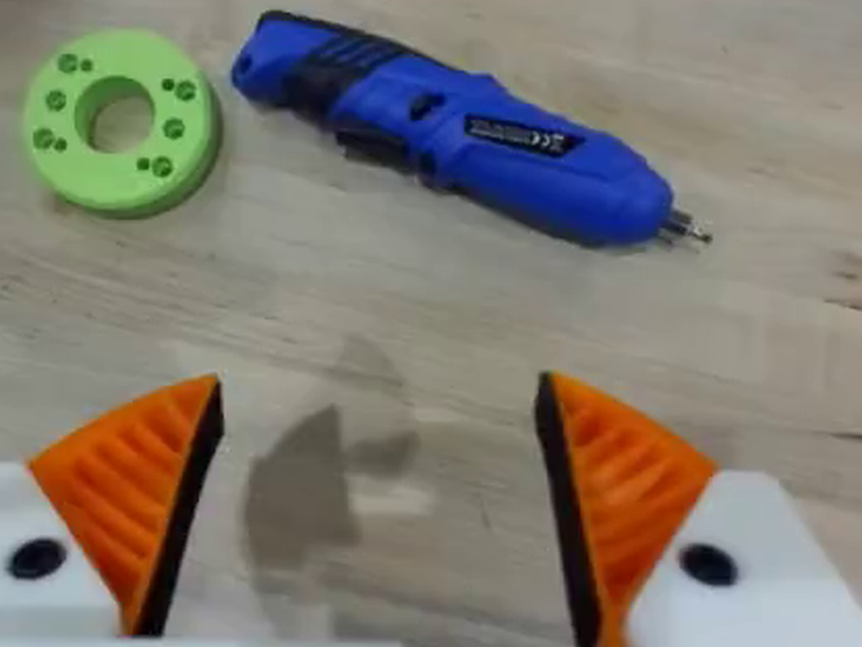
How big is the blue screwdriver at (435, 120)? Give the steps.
Real span ≈ 22.2 cm
Edge pixels: (246, 45), (692, 224)
Span in pixels = √((692 - 246)² + (224 - 45)²) = 481 px
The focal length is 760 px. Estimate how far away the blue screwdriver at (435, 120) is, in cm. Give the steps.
Distance = focal length · real span / span in pixels = 760 · 22.2 / 481 = 35.1 cm
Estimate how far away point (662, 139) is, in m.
0.37
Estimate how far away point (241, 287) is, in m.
0.36
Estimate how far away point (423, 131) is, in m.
0.33
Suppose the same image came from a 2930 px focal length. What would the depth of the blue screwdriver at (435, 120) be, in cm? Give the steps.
Distance = focal length · real span / span in pixels = 2930 · 22.2 / 481 = 135.2 cm
